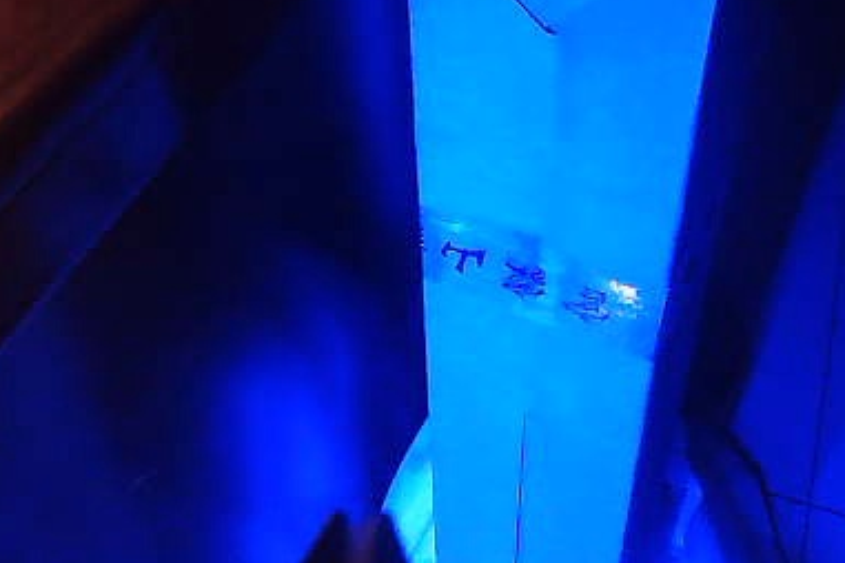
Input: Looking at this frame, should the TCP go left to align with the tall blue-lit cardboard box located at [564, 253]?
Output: no
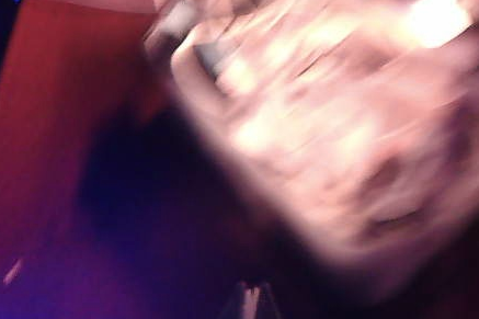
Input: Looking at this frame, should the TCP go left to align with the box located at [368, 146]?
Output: no
